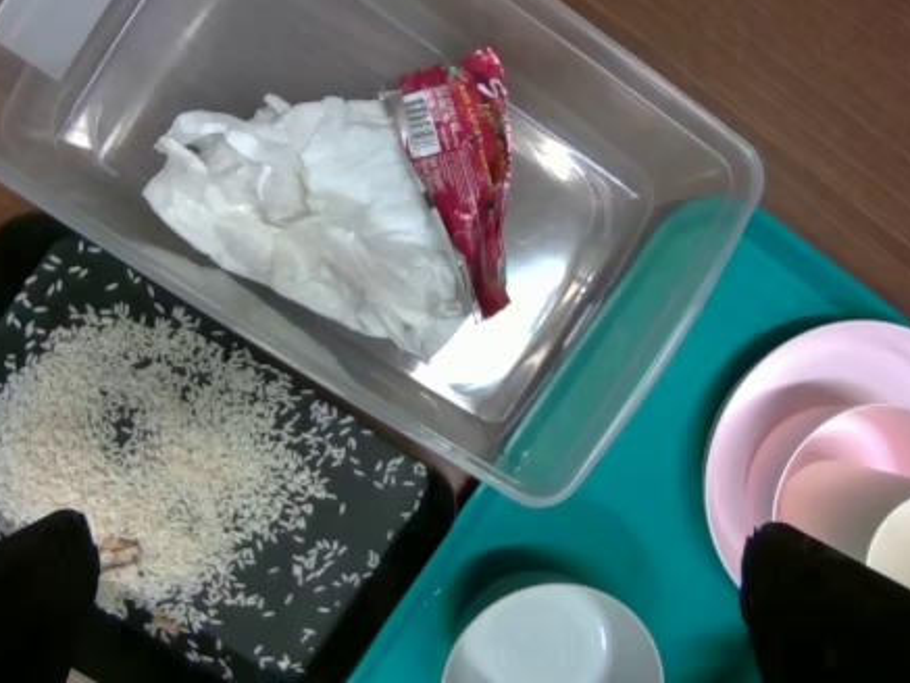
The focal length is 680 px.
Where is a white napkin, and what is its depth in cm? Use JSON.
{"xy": [284, 190], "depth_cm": 33.9}
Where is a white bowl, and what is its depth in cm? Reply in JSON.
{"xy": [557, 634], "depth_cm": 39.6}
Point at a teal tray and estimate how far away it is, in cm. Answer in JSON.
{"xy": [621, 538], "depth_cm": 40.2}
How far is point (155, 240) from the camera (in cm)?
34.6
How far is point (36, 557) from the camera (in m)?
0.080
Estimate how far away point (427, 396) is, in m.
0.386
